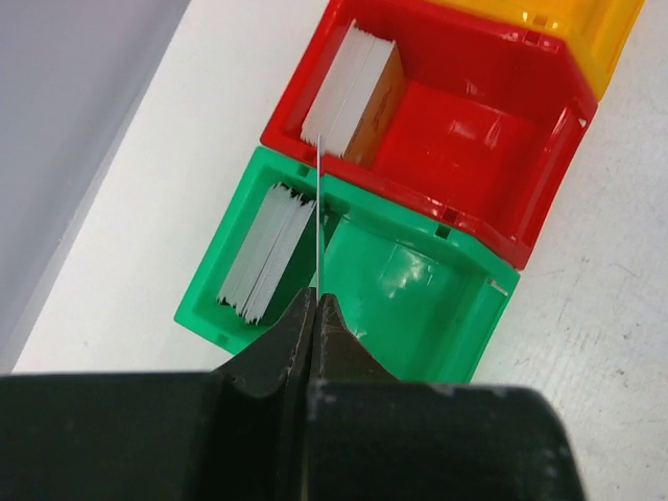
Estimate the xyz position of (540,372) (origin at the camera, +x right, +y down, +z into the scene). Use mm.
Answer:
(144, 81, 281)

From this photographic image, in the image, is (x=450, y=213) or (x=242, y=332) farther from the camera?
(x=242, y=332)

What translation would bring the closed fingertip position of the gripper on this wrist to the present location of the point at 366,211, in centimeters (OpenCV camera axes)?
(2.6, -4.3, 9.4)

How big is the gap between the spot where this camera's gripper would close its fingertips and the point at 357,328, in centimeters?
16.3

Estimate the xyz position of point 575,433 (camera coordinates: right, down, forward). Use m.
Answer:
(0.164, 0.120, 0.273)

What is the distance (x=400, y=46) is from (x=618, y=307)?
0.232 metres

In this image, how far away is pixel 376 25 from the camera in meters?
0.269

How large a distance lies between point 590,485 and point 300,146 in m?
0.290

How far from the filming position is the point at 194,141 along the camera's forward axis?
1.155 ft

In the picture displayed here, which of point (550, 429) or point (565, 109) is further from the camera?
point (565, 109)

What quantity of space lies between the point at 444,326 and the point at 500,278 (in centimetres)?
6.3

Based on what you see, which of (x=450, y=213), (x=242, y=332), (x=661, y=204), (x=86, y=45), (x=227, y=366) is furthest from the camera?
(x=86, y=45)

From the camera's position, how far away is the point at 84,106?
0.345 m

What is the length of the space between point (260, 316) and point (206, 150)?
0.542 feet

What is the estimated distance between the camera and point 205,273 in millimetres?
250

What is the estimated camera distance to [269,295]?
26.4 cm

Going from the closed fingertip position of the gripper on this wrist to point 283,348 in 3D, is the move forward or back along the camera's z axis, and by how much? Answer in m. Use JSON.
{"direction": "back", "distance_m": 0.056}

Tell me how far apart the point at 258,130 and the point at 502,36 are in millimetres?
194

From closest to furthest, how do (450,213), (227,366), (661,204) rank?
(227,366), (450,213), (661,204)

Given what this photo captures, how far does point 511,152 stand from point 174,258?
0.277m

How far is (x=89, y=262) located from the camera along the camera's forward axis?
14.10 inches

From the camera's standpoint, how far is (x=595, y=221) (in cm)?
28.5

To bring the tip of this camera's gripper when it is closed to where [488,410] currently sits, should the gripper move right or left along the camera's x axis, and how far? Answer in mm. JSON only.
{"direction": "right", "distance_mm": 17}

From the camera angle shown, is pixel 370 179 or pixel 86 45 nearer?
pixel 370 179

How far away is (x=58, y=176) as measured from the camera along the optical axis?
0.354 meters

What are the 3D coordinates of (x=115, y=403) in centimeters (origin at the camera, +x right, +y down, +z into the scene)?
(-1.7, 1.2, 3.3)

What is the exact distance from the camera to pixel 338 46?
0.890ft
